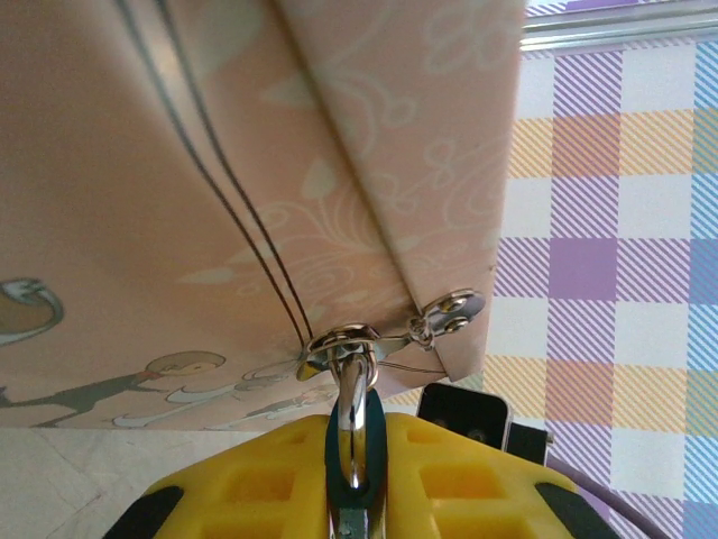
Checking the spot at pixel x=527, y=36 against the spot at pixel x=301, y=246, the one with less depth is the spot at pixel x=301, y=246.
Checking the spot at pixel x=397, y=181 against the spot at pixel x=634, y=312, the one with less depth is the spot at pixel x=397, y=181.
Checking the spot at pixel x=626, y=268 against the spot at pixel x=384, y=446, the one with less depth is the spot at pixel x=384, y=446.
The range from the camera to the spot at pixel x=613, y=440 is 61.5 cm.
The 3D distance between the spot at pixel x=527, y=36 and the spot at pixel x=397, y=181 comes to 71.9 cm.
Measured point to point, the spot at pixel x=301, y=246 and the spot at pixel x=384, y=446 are 3.8 cm apart.
